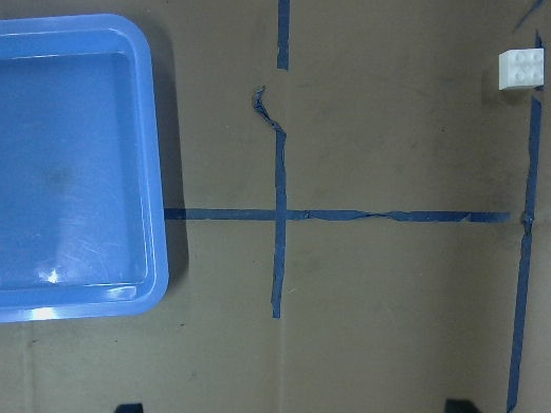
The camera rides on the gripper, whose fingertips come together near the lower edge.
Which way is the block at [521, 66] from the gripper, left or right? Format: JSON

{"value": "right"}

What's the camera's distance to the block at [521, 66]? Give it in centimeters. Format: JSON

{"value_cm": 43.3}

